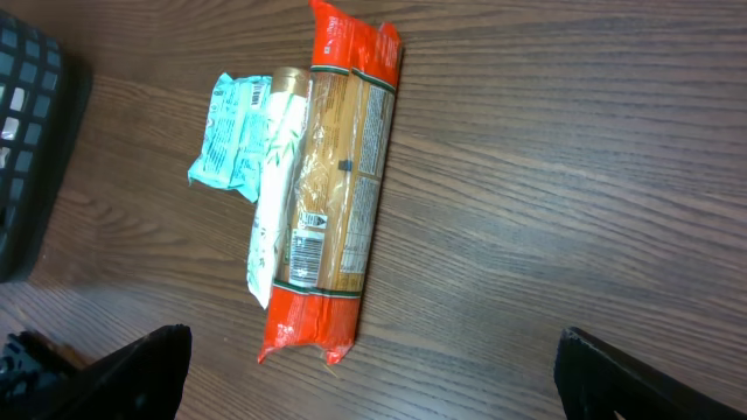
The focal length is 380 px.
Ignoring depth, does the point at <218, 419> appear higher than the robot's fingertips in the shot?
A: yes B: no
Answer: B: no
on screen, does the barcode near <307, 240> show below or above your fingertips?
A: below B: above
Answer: B: above
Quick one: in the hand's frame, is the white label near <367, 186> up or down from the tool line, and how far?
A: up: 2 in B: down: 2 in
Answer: B: down: 2 in
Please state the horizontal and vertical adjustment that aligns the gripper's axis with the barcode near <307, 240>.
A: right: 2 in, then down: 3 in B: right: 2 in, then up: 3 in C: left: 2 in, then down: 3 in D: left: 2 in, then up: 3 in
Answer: C: left: 2 in, then down: 3 in
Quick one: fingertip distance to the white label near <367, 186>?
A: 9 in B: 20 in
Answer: A: 9 in
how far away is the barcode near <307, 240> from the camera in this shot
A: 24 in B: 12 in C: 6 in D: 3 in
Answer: B: 12 in
